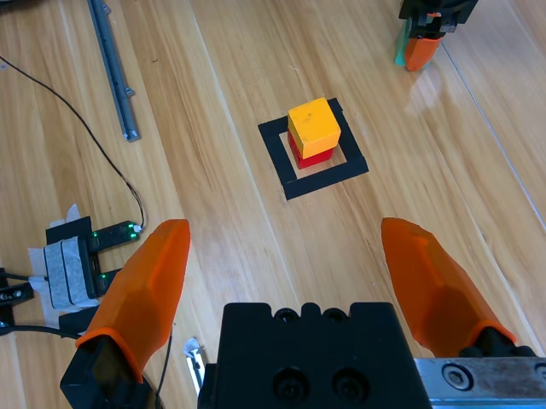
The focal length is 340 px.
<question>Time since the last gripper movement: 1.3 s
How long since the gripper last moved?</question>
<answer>The gripper last moved 1.3 s ago.</answer>
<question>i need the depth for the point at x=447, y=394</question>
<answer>about 2.7 in</answer>
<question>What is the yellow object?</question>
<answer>A cube</answer>
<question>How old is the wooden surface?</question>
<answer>Can't tell from the photo</answer>
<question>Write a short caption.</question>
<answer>A gripper with orange fingers faces two stacked blocks inside a black square outline on a wooden surface.</answer>
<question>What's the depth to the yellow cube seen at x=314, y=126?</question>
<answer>about 12.7 in</answer>
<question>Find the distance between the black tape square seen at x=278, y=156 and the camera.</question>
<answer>about 15.8 in</answer>
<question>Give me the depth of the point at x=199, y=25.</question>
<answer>about 17.5 in</answer>
